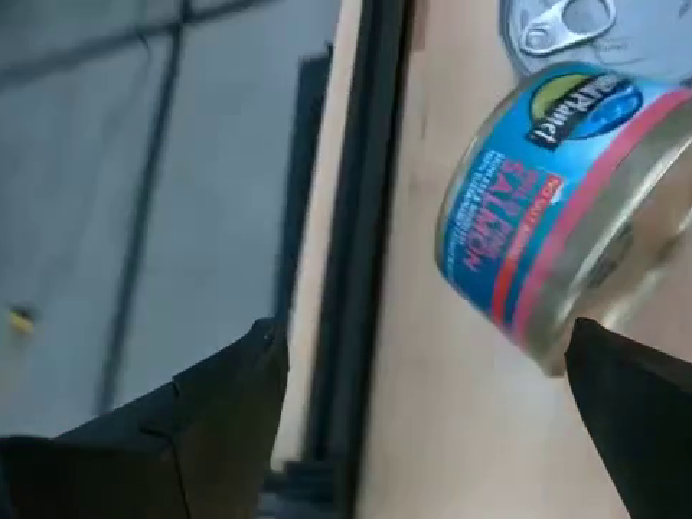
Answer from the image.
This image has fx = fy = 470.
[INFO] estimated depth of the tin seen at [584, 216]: 10.0 cm
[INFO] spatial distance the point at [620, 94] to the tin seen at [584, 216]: 3.3 cm
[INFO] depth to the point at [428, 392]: 19.0 cm
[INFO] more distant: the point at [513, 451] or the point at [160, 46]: the point at [160, 46]
